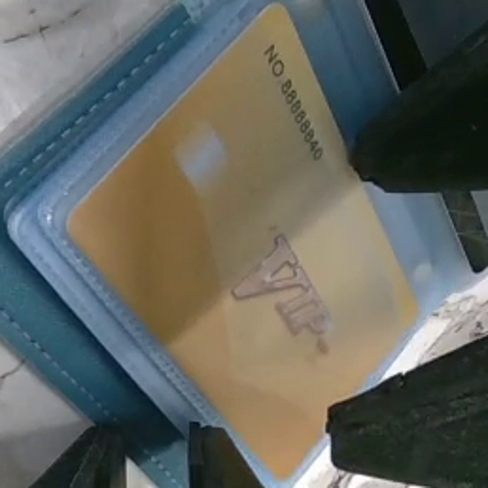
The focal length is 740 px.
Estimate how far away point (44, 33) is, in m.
0.114
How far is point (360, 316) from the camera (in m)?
0.163
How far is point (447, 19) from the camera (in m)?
0.139
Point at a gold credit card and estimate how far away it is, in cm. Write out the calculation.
Pixel: (233, 227)
Edges: (160, 342), (355, 176)
Apparent size = √((355 − 160)² + (342 − 176)²) = 256 px
Actual size ≈ 5.1 cm
Depth = focal length × actual size ÷ apparent size = 740 × 5.1 ÷ 256 = 14.7 cm
